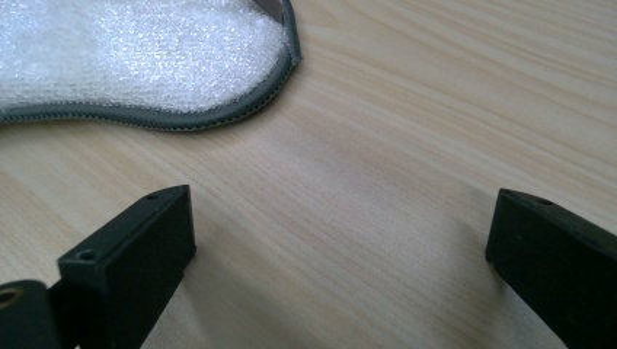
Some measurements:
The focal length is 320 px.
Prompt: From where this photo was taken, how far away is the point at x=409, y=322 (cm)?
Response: 9.0 cm

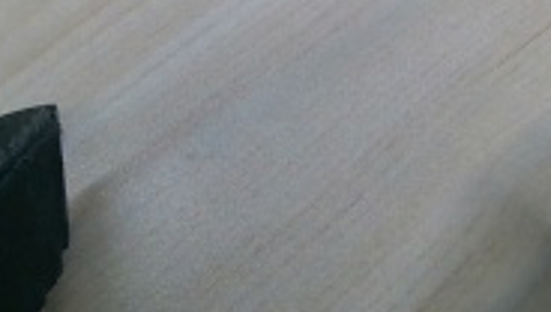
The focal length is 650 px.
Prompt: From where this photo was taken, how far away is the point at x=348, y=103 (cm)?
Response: 11.7 cm

